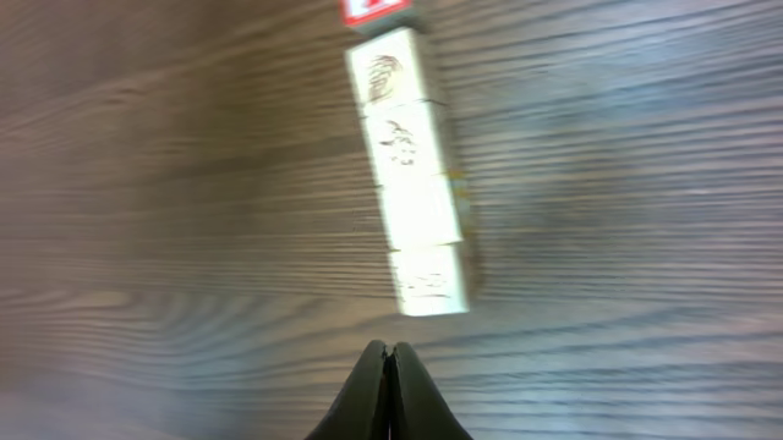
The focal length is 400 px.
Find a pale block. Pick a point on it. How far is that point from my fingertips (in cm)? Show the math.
Where the fingertips would meet: at (387, 364), depth ~ 9.5 cm
Pale block: at (417, 202), depth ~ 17.0 cm
Ahead = object depth - fingertip depth = 17.0 - 9.5 = 7.5 cm
Right of the fingertips ~ 1.3 cm
Down from the fingertips ~ -4.2 cm
Straight-line distance = sqrt(ahead**2 + right**2 + down**2) = sqrt(7.5**2 + 1.3**2 + (-4.2)**2) = 8.7 cm
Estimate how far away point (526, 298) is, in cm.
18.7
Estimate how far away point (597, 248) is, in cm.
17.0
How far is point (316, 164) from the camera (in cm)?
22.4
